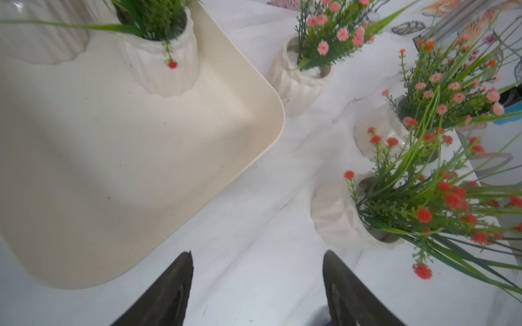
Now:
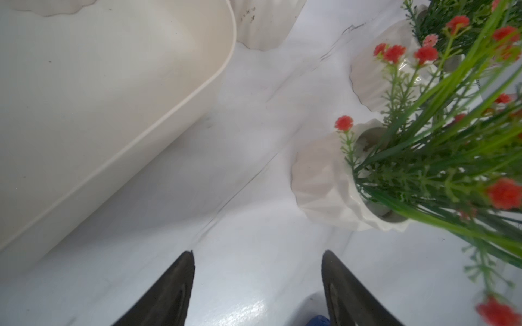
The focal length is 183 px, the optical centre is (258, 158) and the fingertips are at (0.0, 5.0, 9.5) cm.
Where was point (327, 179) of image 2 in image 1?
[338, 209]
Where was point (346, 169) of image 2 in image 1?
[351, 203]
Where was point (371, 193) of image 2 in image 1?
[369, 221]
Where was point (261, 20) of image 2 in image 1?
[293, 101]
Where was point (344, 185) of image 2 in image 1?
[351, 214]
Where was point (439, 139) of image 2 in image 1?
[413, 186]
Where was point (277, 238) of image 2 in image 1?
[299, 254]
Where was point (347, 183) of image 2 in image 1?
[352, 212]
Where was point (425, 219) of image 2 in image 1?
[406, 239]
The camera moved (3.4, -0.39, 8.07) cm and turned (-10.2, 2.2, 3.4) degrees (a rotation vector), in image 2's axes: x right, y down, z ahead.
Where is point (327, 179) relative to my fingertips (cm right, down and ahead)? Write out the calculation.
Same point in image 1: (338, 209)
Lens distortion: small
Corrected for the turn = (338, 209) rotated by (10.2, -2.2, -3.4) degrees = (329, 170)
Disparity in y = 170 - 179 = -9 px, too small to triangulate
Depth by eye: about 14.9 cm
Right of the camera = (x - centre x) * depth / focal length = (327 - 258) * 14.9 / 183 = 5.6 cm
Down from the camera = (y - centre y) * depth / focal length = (179 - 158) * 14.9 / 183 = 1.7 cm
Offset = (right, down, depth) - fingertips = (5.6, 1.7, 14.9) - (0.0, 5.0, 9.5) = (5.6, -3.3, 5.4) cm
Between the fingers? no
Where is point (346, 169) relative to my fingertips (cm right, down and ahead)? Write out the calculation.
Same point in image 1: (351, 203)
Lens distortion: small
Corrected for the turn = (351, 203) rotated by (10.2, -2.2, -3.4) degrees = (342, 164)
Disparity in y = 164 - 169 = -5 px, too small to triangulate
Depth by eye: about 13.3 cm
Right of the camera = (x - centre x) * depth / focal length = (346 - 258) * 13.3 / 183 = 6.4 cm
Down from the camera = (y - centre y) * depth / focal length = (169 - 158) * 13.3 / 183 = 0.8 cm
Offset = (right, down, depth) - fingertips = (6.4, 0.8, 13.3) - (0.0, 5.0, 9.5) = (6.4, -4.2, 3.8) cm
Between the fingers? no
